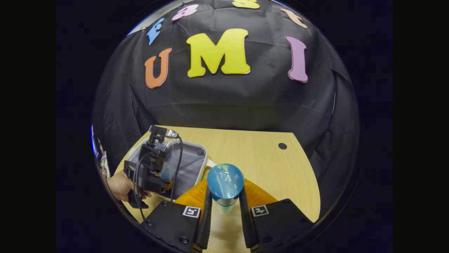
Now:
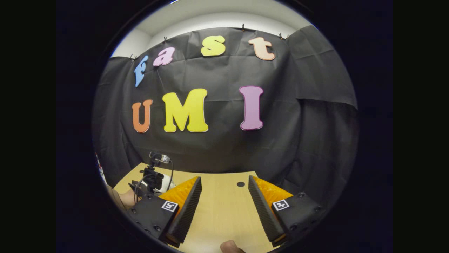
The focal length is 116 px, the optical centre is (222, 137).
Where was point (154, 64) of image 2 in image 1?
[173, 19]
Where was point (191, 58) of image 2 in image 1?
[221, 8]
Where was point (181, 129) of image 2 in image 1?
[213, 71]
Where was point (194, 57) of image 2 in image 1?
[225, 7]
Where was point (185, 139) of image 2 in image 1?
[216, 84]
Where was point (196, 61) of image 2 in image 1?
[227, 9]
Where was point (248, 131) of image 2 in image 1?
[294, 82]
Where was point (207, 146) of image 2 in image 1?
[247, 91]
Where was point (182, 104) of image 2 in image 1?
[215, 43]
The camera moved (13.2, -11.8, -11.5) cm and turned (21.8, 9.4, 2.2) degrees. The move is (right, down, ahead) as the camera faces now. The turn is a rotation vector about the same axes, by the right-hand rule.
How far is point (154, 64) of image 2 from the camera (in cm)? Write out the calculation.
Match in image 1: (173, 19)
Lens distortion: too large to triangulate
Estimated depth ≈ 67.8 cm
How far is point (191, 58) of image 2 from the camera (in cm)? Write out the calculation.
Match in image 1: (221, 8)
Lens distortion: too large to triangulate
Estimated depth ≈ 66.9 cm
